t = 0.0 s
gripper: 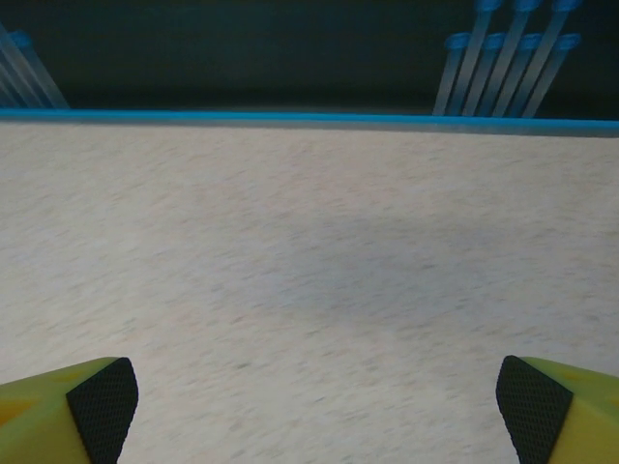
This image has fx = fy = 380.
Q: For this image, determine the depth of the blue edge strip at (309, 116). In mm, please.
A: Its depth is about 472 mm.
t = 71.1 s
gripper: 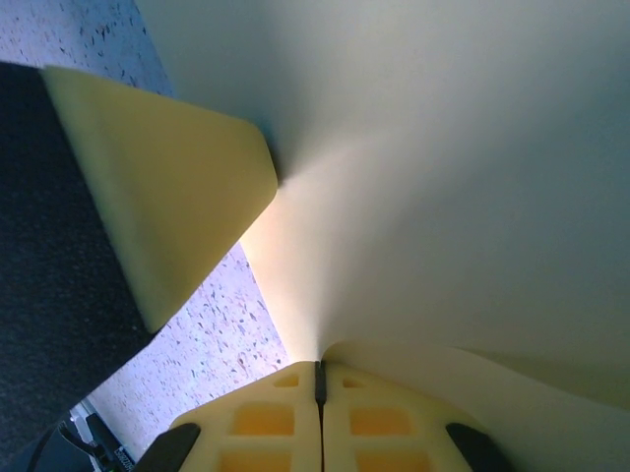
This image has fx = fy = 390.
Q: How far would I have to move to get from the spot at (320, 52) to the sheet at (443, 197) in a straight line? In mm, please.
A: About 32 mm apart.
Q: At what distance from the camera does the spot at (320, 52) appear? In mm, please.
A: The camera is 64 mm from the spot at (320, 52).
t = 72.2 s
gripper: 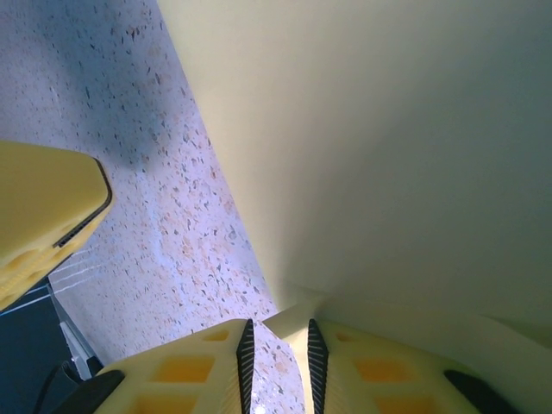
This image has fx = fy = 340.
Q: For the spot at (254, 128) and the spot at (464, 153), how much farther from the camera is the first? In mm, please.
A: By about 33 mm.
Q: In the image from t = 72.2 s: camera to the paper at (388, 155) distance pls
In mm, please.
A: 63 mm.
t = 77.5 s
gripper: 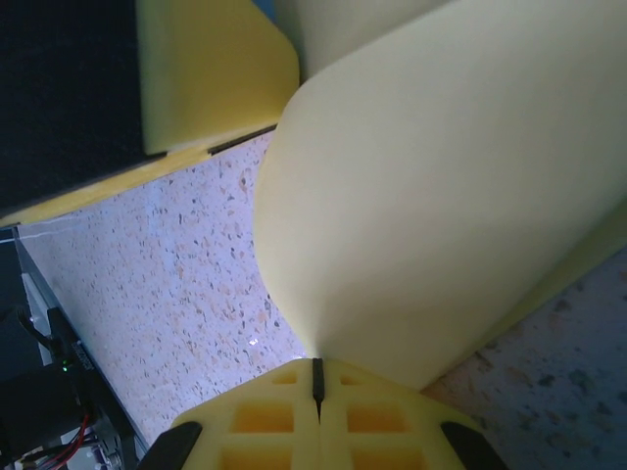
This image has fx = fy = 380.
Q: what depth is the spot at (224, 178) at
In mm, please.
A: That's 119 mm.
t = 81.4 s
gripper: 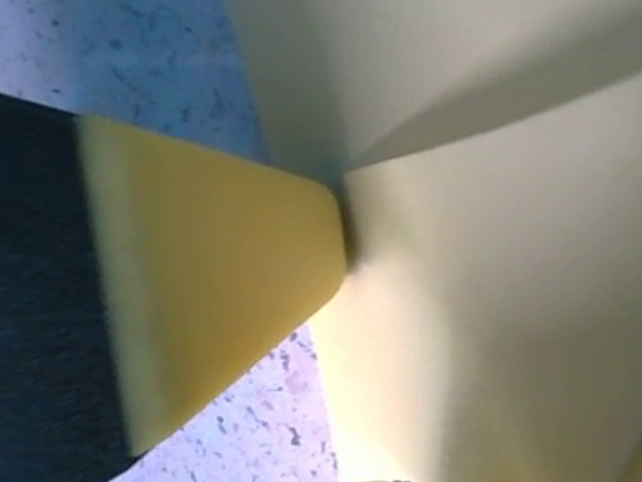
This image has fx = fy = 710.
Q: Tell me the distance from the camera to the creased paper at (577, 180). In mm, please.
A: I'd estimate 75 mm.
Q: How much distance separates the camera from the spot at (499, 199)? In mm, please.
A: Depth: 83 mm.
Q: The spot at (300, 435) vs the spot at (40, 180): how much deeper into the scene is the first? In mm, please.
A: Roughly 55 mm farther from the camera.
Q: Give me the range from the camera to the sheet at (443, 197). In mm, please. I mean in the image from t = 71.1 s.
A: I'd estimate 58 mm.
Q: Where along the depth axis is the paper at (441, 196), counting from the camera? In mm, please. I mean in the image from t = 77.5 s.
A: It's 65 mm away.
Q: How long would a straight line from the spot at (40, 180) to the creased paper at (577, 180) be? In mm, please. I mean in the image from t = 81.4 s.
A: Roughly 54 mm in a straight line.
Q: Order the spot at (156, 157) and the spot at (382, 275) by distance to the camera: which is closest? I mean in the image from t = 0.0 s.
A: The spot at (382, 275) is in front.
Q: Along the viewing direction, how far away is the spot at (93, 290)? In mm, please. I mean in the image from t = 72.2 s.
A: Its depth is about 300 mm.
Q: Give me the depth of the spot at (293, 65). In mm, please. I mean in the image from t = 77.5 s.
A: Around 81 mm.
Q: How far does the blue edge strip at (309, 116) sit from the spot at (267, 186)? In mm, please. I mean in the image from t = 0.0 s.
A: roughly 124 mm
